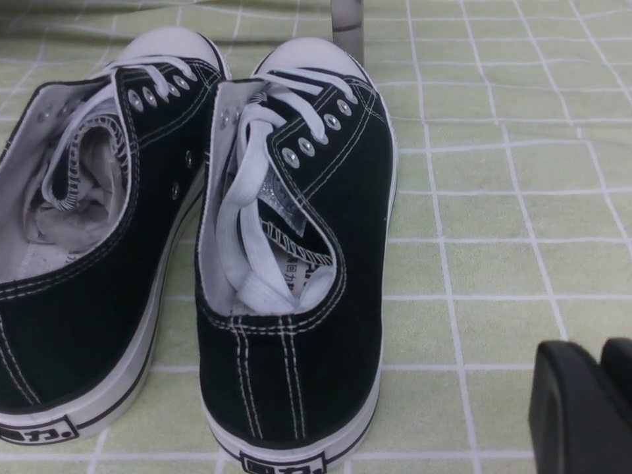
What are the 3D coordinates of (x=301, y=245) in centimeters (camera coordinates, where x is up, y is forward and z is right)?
(-0.4, 25.3, -0.6)

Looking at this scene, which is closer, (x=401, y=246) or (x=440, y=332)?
(x=440, y=332)

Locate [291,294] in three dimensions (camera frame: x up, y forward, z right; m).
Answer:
(-0.023, 0.235, -0.010)

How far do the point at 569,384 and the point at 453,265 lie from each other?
20.4 cm

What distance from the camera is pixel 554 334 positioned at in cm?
25.9

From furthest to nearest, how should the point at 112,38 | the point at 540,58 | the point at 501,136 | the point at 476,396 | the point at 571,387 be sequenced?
the point at 112,38
the point at 540,58
the point at 501,136
the point at 476,396
the point at 571,387

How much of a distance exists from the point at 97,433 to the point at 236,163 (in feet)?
0.389

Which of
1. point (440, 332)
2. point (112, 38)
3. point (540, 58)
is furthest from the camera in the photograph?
point (112, 38)

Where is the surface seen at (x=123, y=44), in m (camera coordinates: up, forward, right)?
(0.152, 0.487, -0.152)

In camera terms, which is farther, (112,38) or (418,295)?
(112,38)

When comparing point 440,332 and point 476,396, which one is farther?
point 440,332

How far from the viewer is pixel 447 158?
358mm

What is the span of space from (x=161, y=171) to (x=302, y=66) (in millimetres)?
115

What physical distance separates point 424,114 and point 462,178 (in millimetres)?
72

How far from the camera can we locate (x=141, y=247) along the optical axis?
0.247 meters

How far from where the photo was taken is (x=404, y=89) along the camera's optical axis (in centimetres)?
41.9

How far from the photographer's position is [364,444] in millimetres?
227

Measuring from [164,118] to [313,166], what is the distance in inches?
2.88

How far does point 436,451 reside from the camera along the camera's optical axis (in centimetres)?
22.2

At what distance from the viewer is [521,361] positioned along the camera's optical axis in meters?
0.249

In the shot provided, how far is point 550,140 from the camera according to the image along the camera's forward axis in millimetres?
366

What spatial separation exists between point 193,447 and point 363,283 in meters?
0.091

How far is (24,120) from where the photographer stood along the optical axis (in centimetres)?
25.8
